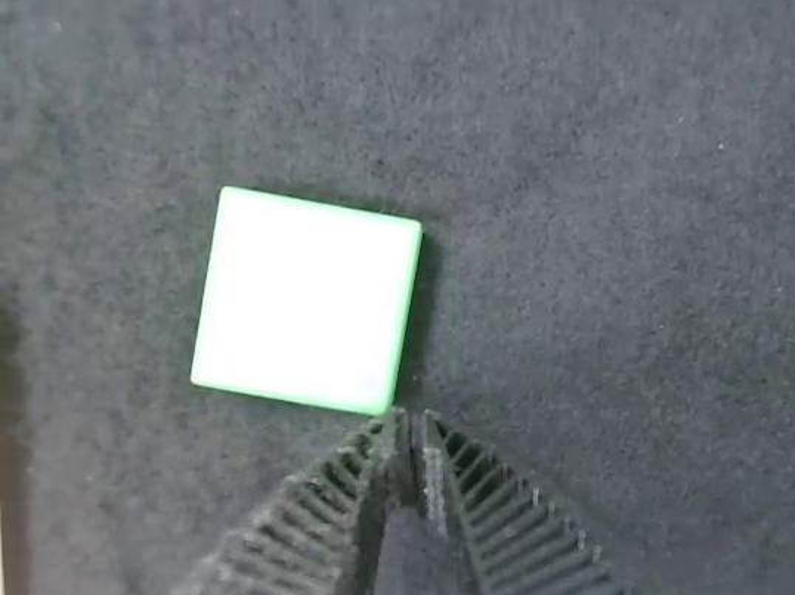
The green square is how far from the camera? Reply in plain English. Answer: I'd say 0.120 m.
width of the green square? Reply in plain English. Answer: Looks like 0.036 m.
